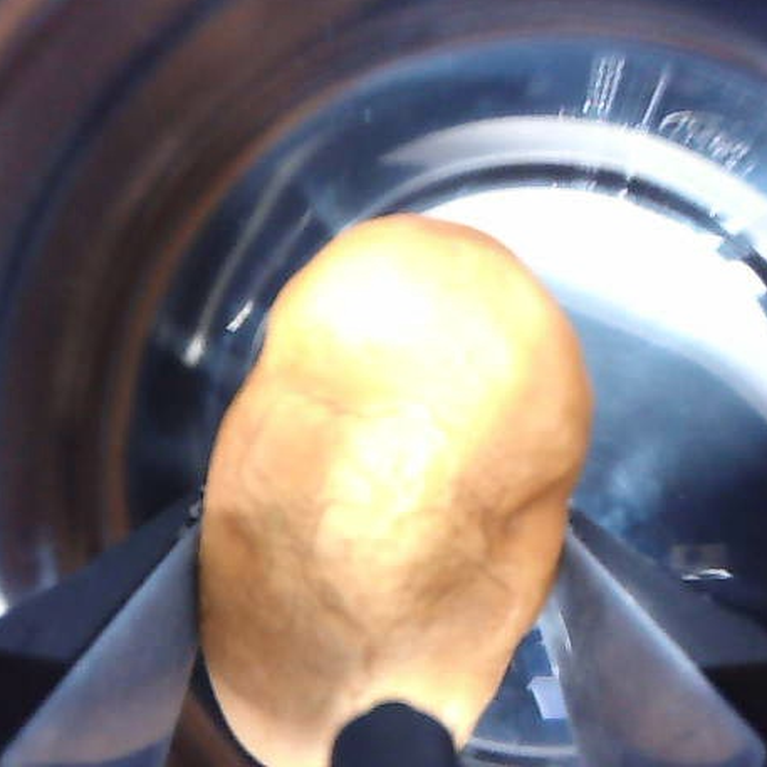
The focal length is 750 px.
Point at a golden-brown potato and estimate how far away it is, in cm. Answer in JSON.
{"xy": [388, 467], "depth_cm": 8.3}
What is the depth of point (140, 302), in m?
0.153
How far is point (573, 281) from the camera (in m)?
0.178
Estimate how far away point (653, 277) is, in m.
0.176
